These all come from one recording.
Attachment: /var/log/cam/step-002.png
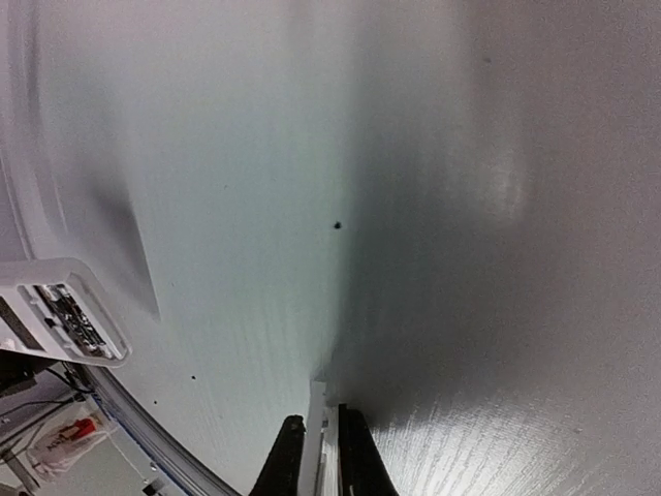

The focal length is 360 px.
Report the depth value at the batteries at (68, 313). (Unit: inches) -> 4 in
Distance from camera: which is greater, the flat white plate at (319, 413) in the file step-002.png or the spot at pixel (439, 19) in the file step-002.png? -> The flat white plate at (319, 413) in the file step-002.png
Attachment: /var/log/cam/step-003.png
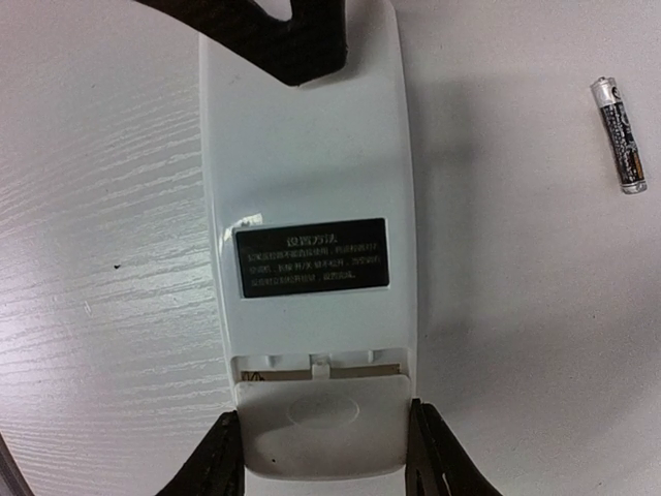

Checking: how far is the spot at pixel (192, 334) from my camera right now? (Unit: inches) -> 4 in
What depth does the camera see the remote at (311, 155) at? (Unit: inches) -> 3 in
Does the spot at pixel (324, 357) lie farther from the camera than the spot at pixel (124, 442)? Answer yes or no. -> No
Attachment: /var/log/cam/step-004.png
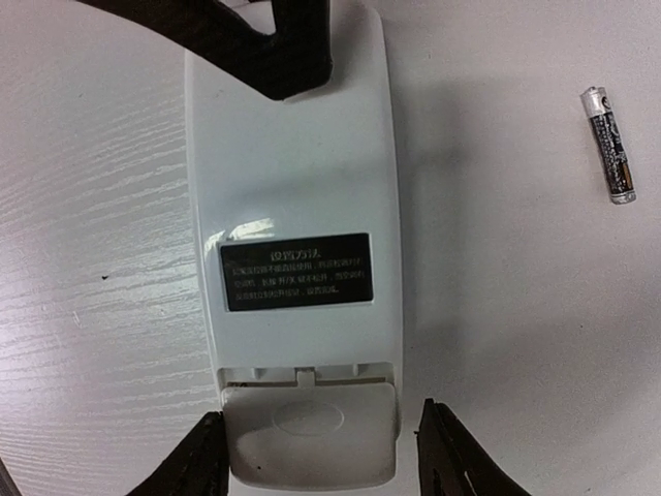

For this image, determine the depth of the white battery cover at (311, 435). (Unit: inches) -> 4 in
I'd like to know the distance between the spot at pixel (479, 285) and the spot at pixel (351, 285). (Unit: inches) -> 2 in
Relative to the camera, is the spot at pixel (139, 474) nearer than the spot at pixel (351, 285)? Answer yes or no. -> No
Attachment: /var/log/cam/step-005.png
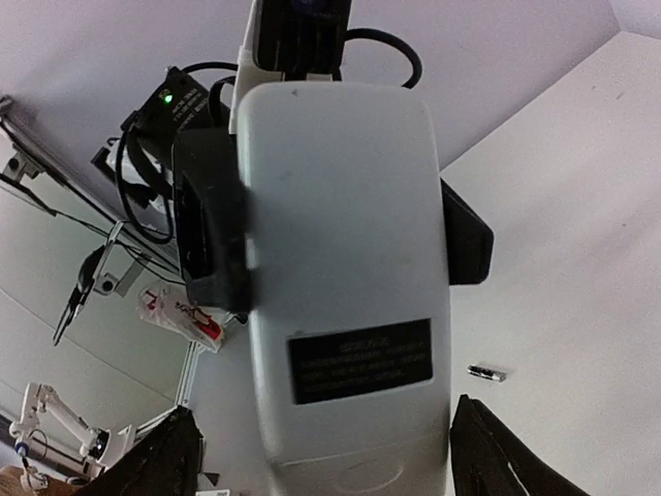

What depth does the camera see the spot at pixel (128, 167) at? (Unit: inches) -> 14 in
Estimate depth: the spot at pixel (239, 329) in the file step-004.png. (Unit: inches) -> 4 in
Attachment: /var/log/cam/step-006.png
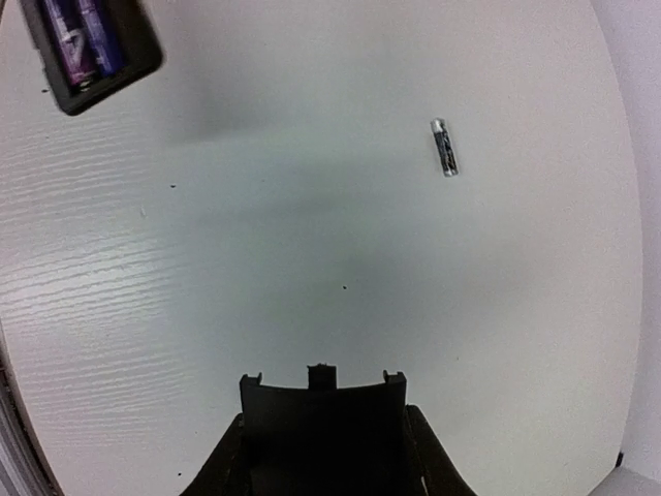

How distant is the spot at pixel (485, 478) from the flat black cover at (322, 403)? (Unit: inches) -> 13 in
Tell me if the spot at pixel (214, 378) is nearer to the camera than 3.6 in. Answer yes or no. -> No
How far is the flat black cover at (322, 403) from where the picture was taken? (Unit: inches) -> 3 in
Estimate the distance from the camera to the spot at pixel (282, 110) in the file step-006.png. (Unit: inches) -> 8 in
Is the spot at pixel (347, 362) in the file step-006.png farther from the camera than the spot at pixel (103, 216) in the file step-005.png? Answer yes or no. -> No
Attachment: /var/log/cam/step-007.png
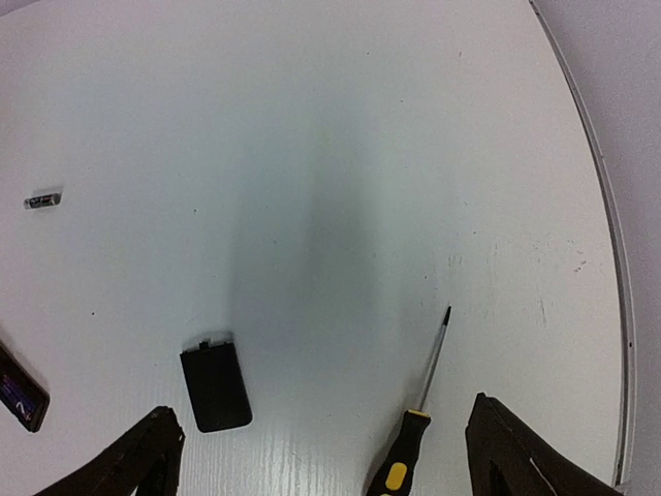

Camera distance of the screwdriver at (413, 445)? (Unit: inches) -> 8 in
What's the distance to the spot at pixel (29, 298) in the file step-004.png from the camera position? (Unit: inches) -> 4 in
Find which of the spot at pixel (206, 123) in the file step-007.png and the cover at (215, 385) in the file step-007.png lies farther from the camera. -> The spot at pixel (206, 123) in the file step-007.png
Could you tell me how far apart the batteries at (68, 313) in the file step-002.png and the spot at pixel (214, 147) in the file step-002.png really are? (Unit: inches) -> 4 in
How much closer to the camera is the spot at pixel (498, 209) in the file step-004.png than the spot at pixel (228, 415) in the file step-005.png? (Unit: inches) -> 20 in
